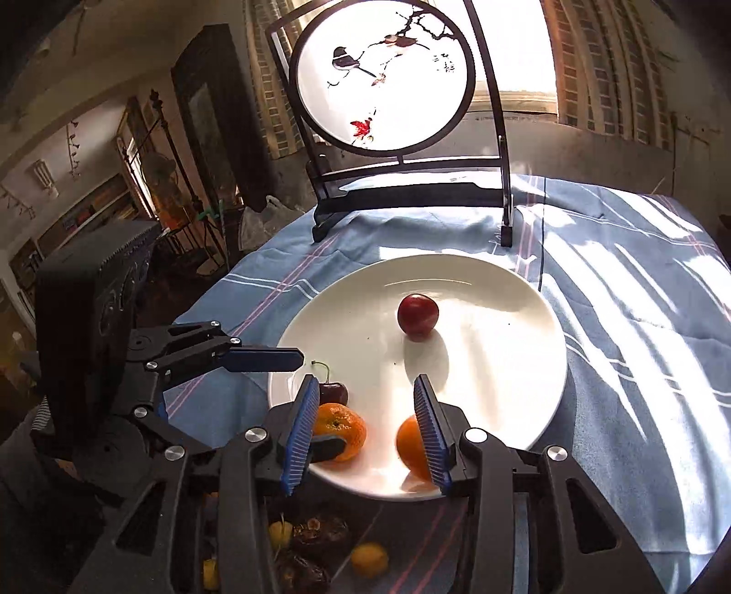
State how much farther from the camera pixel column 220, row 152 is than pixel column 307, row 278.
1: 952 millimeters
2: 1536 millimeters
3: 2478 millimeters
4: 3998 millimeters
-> 1
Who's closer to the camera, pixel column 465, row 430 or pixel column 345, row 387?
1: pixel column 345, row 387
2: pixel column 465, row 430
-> 2
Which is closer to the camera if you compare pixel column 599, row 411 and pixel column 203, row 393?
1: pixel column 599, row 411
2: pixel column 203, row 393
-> 1
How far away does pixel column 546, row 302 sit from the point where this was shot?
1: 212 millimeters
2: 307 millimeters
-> 1
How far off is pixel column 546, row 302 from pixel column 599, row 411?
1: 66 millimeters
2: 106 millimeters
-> 2
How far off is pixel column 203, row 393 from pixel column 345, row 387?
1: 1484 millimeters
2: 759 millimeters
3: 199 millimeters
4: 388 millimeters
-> 3
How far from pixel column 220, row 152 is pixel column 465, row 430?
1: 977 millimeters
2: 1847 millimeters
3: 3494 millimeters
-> 2
